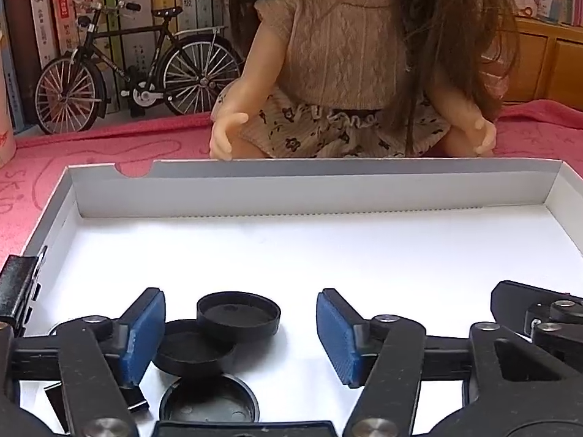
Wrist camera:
From the camera's view, which way should the black round cap at (234,316) be slid if it is meant to get closer to the doll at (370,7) sideways: left or right?
Answer:
Right
Counting the doll and the black round cap at (234,316), how many lie further right in the image than the black round cap at (234,316): one or none?
Answer:
One
Swinging the camera right or left would put the model bicycle closer to the centre of view. Which is it?
Answer:
Left
For an observer way out past the doll and the black round cap at (234,316), facing the camera, which would be the foreground object, the black round cap at (234,316) or the doll?
Answer:
The doll
If a depth map placed the black round cap at (234,316) at the distance where the model bicycle really is, would the mapped distance for the black round cap at (234,316) be too high or too low?
Answer:
Too high
